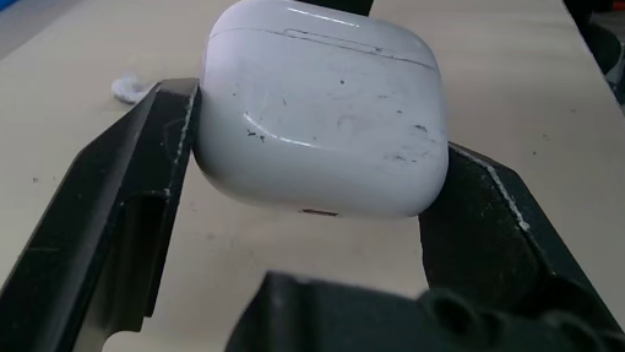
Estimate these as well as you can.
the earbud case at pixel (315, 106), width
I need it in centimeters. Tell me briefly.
Width-wise, the earbud case at pixel (315, 106) comes in at 5 centimeters.
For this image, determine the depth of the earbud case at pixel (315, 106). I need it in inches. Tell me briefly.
In camera coordinates, the earbud case at pixel (315, 106) has a depth of 3 inches.
